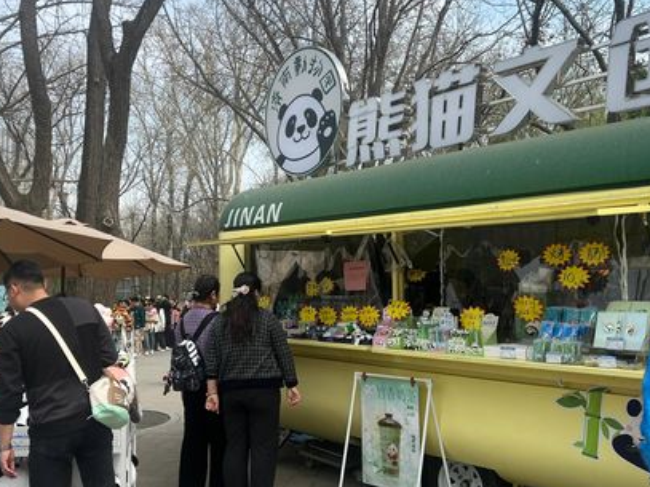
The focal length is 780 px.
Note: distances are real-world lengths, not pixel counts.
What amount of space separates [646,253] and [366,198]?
88.3 inches

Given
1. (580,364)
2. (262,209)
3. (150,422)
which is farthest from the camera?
(150,422)

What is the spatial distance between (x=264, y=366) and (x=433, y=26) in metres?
11.1

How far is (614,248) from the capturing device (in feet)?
16.3

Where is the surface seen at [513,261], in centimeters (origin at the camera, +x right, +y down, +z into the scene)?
(133, 12, 562)

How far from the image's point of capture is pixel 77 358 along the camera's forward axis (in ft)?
13.0

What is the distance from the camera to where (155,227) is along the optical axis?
36.2 m

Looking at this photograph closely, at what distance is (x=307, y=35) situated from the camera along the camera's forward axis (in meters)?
14.7

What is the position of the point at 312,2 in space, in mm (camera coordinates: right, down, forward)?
(-241, -4445, 14403)

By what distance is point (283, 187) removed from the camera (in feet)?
24.8

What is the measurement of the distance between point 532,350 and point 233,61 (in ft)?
43.4

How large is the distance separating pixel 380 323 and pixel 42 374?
2970 mm

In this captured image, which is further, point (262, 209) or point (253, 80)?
point (253, 80)

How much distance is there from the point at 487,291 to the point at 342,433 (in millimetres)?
1734

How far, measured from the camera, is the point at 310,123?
8.59 metres

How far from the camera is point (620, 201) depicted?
446 centimetres

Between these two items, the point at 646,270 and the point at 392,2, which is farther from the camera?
the point at 392,2

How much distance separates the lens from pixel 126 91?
8.67 m

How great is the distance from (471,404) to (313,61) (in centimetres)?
478

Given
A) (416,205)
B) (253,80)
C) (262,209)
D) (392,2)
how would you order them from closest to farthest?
(416,205) < (262,209) < (392,2) < (253,80)

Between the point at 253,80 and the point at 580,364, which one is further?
the point at 253,80

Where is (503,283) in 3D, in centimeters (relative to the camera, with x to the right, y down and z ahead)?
(129, 29, 572)

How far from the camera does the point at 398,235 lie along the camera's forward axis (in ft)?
20.3
